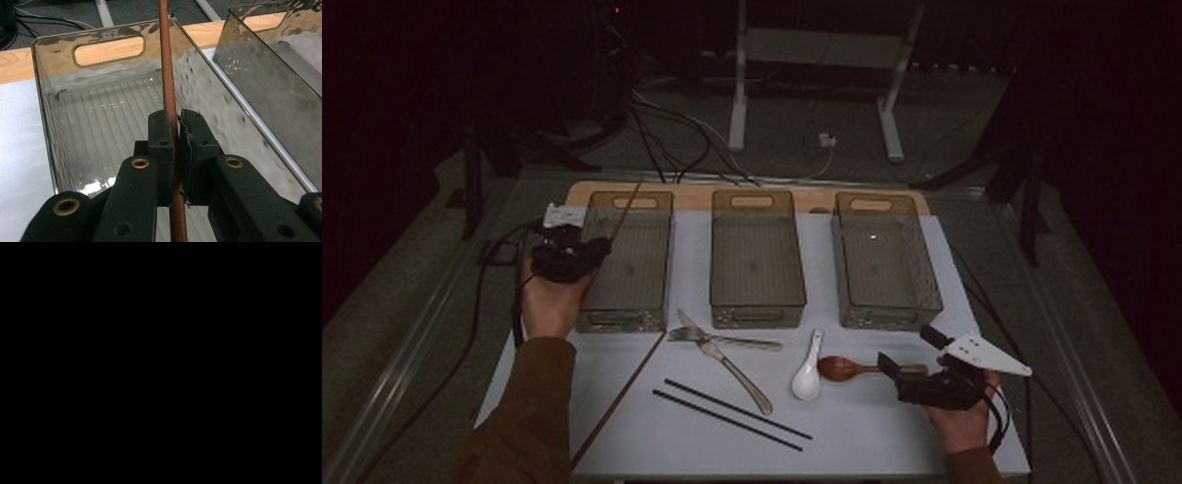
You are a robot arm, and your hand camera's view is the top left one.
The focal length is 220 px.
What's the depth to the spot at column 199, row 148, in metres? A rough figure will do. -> 0.08 metres.
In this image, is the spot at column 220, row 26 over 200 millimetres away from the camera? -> Yes.
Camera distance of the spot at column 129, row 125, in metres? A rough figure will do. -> 0.25 metres.
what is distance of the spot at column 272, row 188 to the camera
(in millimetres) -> 61 millimetres.
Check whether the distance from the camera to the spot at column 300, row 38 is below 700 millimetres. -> Yes.
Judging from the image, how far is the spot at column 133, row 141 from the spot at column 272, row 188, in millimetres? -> 188 millimetres.
